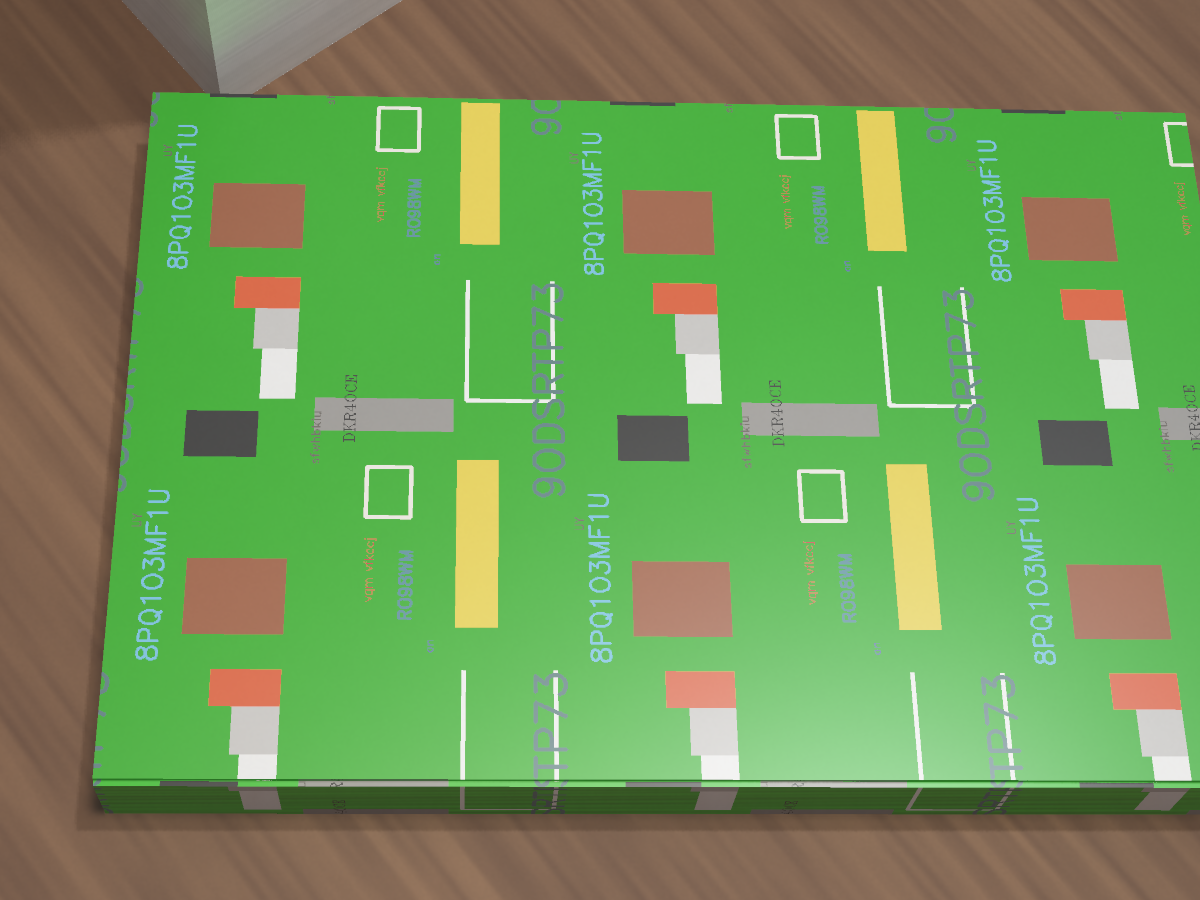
### Does the point at (724, 261) fall at a range of less than 0.33 metres from the camera? Write 1 for yes and 0 for no.
0

### At what distance from the camera does the point at (990, 385) appear? A rough figure will do.
around 0.42 metres

### Give me the depth of the book located at (657, 461). A rough figure will do.
around 0.41 metres

### What's the depth to the point at (370, 188)? A rough figure will do.
around 0.43 metres

### Where along the depth axis is the point at (711, 801), counting from the camera? A rough figure will do.
around 0.39 metres

### Range to the point at (1142, 536)? A rough figure will do.
around 0.41 metres

